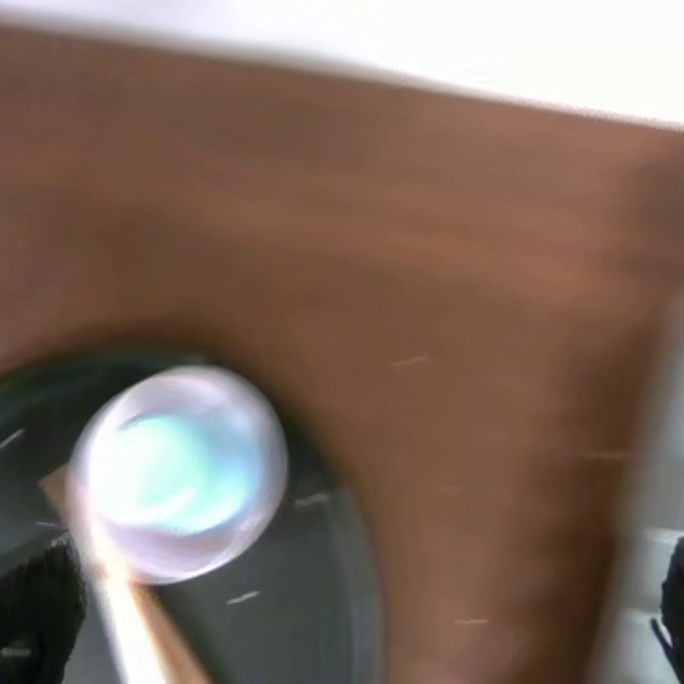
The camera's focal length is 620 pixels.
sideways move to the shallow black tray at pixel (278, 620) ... left: 59 mm
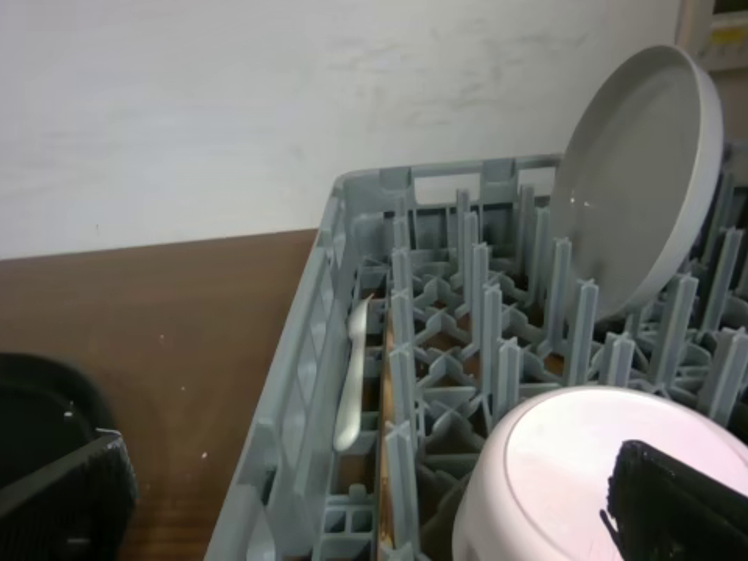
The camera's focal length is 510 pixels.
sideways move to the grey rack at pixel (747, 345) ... right: 174 mm
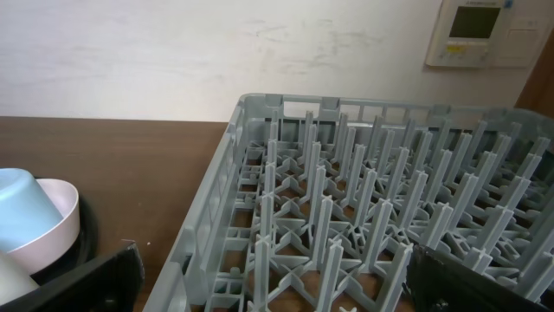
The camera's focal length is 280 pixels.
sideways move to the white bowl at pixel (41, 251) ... left: 222 mm
